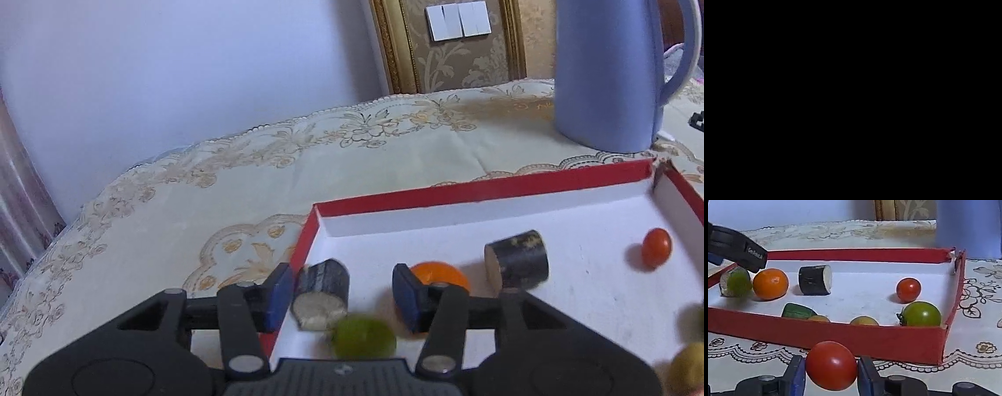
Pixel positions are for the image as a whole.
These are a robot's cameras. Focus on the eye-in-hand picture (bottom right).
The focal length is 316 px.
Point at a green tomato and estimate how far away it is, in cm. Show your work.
Pixel: (921, 314)
Edge pixels: (899, 313), (940, 313)
Span in the image = 940 - 899 = 41 px
Real span ≈ 3.6 cm
Depth = focal length * real span / span in the image = 316 * 3.6 / 41 = 27.7 cm
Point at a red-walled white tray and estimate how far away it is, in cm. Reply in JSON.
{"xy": [876, 340], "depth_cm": 24.4}
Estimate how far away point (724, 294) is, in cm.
42.7
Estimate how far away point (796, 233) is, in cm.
73.5
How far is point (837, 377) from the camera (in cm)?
13.2
